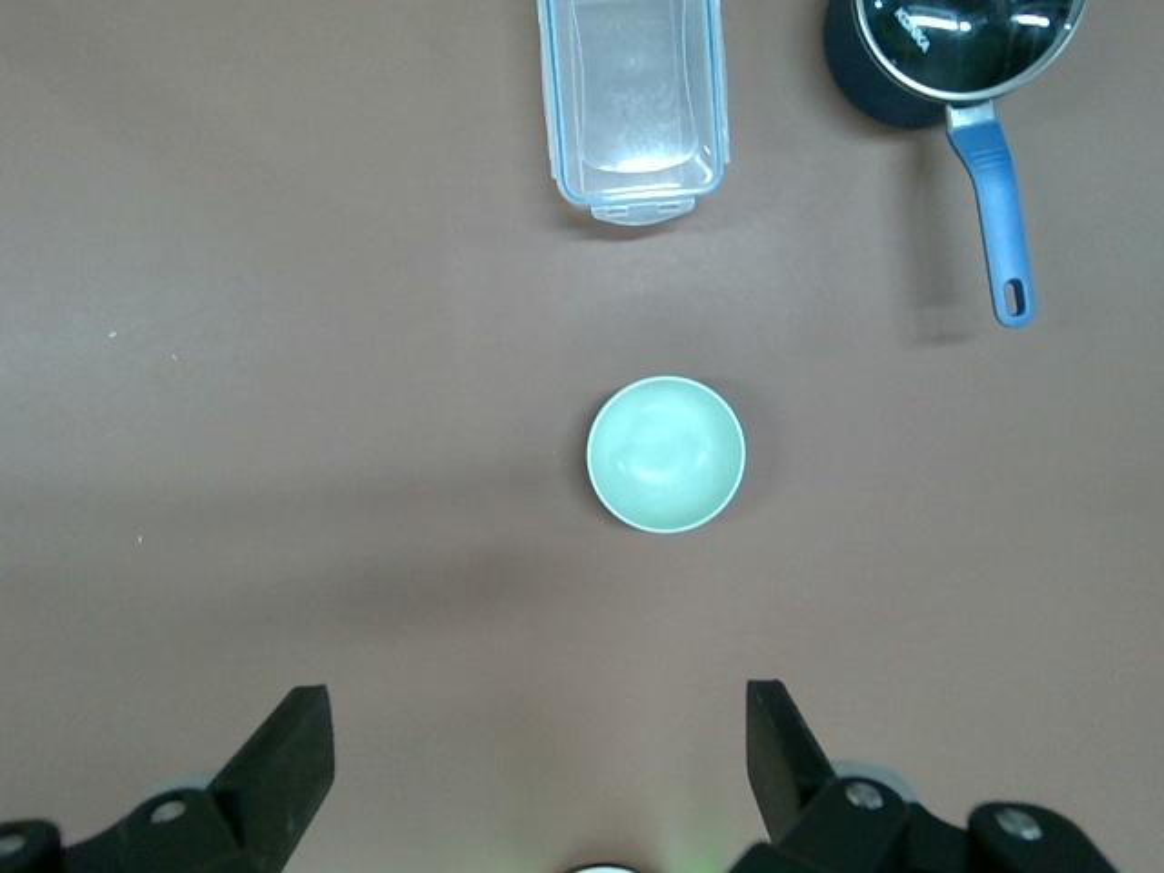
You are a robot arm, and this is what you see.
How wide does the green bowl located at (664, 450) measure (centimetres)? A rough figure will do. 14 centimetres.
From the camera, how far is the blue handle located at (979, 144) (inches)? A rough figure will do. 21 inches.
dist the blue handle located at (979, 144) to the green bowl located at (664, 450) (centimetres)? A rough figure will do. 35 centimetres.
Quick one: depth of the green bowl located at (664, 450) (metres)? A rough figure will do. 0.64 metres.
